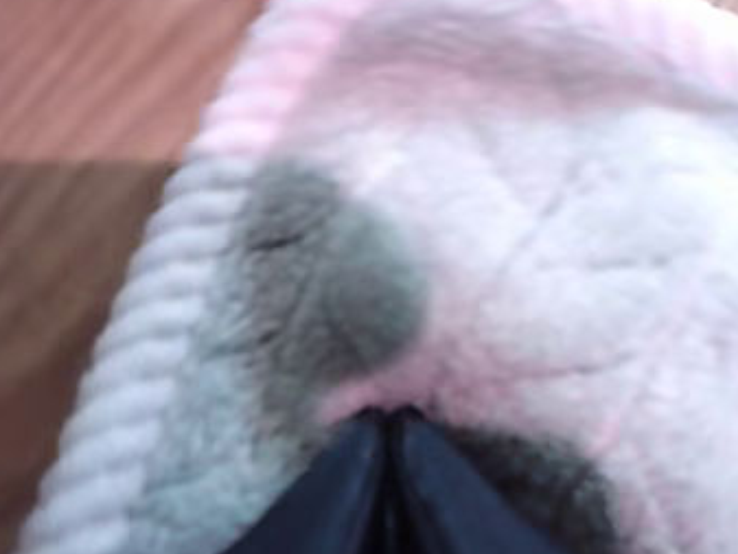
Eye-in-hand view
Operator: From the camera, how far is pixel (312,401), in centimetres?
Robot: 13.1 centimetres
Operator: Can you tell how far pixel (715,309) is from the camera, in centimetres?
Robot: 13.4 centimetres
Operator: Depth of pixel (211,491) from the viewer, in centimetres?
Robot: 12.7 centimetres
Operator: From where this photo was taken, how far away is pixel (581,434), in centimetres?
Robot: 13.1 centimetres
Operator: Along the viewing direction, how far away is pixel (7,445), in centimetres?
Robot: 13.7 centimetres
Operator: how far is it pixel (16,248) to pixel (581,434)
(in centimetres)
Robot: 8.4 centimetres
